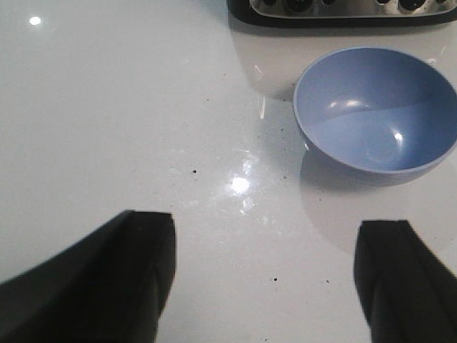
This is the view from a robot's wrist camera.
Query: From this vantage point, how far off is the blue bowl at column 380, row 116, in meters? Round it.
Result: 0.40 m
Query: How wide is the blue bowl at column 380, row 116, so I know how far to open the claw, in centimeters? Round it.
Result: 13 cm
